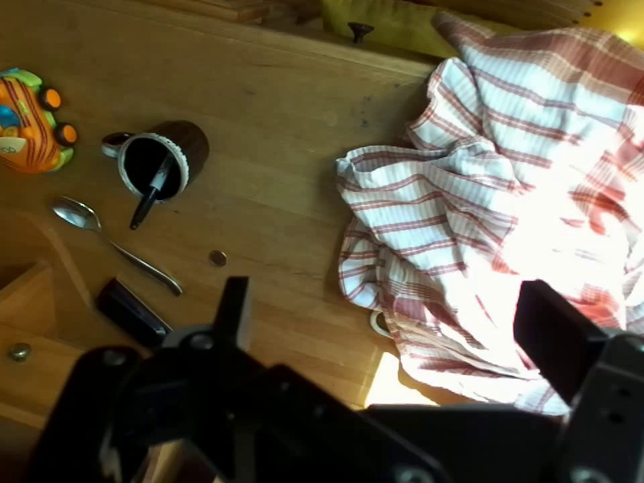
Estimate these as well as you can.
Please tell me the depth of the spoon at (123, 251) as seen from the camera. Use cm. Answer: Somewhere near 66.1 cm.
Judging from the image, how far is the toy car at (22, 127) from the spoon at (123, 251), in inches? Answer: Around 7.9 in, point to point.
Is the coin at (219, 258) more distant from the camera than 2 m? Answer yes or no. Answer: No.
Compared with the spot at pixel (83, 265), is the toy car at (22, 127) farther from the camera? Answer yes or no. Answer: No.
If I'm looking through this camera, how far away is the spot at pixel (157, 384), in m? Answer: Roughly 0.108 m from the viewpoint.
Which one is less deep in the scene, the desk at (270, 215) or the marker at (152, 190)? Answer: The marker is in front.
